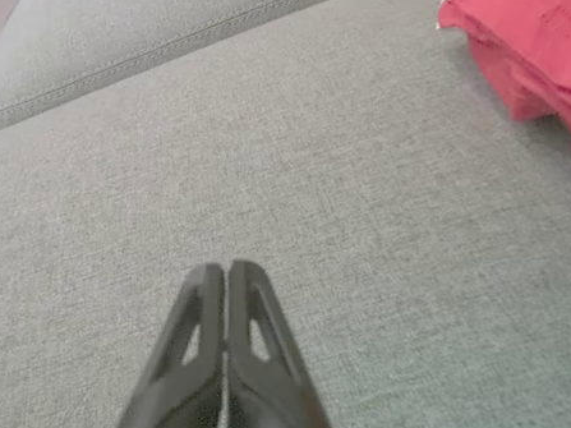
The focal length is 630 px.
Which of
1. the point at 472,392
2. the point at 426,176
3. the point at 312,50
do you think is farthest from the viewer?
the point at 312,50

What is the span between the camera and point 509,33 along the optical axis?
0.685 feet

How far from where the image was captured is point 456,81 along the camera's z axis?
0.872 feet

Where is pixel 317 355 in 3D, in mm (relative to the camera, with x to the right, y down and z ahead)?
(9, 40, 178)

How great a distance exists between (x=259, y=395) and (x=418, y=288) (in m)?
0.120

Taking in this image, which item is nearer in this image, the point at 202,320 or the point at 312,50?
the point at 202,320

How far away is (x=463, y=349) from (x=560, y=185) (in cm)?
6.8

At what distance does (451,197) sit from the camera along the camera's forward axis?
0.698 ft

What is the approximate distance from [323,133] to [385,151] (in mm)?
30

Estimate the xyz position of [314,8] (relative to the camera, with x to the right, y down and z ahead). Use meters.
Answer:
(0.018, -0.130, 0.406)

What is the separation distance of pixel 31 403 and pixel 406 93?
0.186 meters

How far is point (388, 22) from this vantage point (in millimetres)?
337

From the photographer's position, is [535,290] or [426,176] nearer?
[535,290]

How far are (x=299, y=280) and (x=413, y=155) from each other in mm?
68

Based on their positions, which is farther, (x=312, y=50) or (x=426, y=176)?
(x=312, y=50)

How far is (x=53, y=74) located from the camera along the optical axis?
572mm

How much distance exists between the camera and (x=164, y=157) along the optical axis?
28.2 centimetres

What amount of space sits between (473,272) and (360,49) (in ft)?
0.540

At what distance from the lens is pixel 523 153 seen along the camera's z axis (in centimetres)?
22.0

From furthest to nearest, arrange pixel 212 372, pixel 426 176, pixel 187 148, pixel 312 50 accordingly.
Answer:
1. pixel 312 50
2. pixel 187 148
3. pixel 426 176
4. pixel 212 372

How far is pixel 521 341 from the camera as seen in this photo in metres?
0.167

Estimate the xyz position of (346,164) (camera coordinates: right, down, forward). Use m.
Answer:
(0.023, -0.019, 0.241)

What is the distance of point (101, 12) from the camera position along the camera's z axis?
0.607 m
